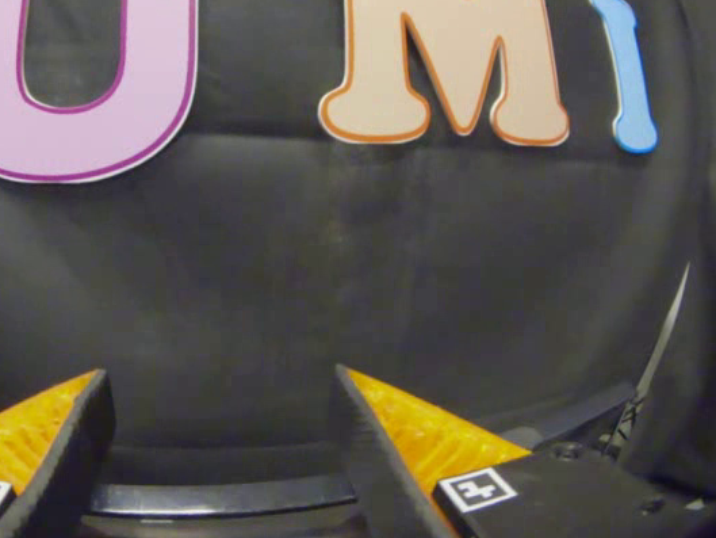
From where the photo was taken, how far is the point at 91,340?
0.344m

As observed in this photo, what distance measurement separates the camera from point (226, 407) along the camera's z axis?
15.94 inches

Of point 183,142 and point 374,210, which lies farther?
point 374,210

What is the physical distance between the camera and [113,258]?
331mm

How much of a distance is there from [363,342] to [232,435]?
0.173 m

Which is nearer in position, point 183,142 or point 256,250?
point 183,142

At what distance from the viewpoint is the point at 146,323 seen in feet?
1.170

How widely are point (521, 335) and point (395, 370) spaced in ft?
0.542

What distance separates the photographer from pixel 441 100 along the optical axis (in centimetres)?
37.9

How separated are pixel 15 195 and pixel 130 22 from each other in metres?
0.201

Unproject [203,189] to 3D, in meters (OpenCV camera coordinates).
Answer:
(-0.124, -0.074, 0.338)

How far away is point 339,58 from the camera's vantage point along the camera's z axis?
0.343 meters

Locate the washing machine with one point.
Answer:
(221, 530)

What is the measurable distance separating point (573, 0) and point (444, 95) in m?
0.317

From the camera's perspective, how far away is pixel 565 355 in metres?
0.543

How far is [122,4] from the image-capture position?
0.879 ft

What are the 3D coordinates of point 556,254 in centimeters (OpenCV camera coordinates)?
(24.0, -1.1, 49.1)

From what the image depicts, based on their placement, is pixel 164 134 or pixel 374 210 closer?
pixel 164 134
